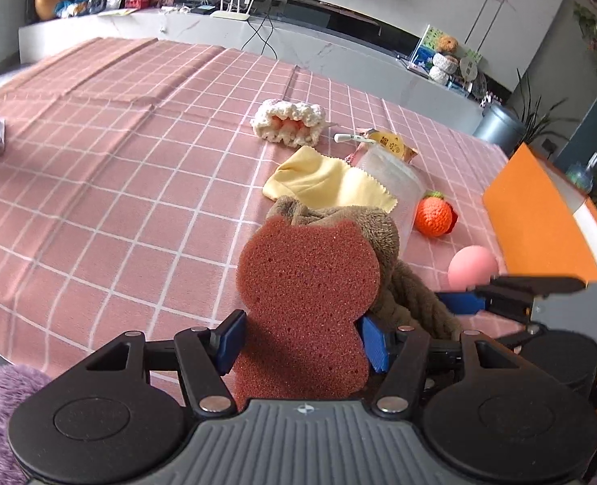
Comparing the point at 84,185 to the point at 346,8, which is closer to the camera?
the point at 84,185

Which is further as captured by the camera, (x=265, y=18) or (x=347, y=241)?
(x=265, y=18)

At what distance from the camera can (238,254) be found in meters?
0.227

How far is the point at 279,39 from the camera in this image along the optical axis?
1220 millimetres

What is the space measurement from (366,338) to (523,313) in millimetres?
120

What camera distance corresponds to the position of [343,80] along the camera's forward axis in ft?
4.476

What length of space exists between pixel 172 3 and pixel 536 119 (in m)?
2.398

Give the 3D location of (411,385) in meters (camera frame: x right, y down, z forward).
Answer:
(0.027, 0.035, 0.064)

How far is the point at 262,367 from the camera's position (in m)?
0.127

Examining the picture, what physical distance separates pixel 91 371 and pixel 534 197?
42.4 cm

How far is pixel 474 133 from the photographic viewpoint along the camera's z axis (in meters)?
1.405

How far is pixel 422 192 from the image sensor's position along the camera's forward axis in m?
0.298

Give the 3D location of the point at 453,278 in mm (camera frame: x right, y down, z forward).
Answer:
(142, 33, 250)

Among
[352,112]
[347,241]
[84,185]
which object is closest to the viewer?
[347,241]

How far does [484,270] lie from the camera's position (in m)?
0.233

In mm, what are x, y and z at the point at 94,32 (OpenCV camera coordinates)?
(-1168, -1193, 1092)

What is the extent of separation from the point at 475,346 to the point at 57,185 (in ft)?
1.071

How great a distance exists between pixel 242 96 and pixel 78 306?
1.156ft

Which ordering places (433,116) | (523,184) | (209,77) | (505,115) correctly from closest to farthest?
(523,184) → (209,77) → (505,115) → (433,116)

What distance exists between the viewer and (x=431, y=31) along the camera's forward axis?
1247mm

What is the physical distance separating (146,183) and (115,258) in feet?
0.275

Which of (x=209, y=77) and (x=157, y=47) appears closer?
(x=209, y=77)

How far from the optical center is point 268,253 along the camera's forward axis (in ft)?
0.442
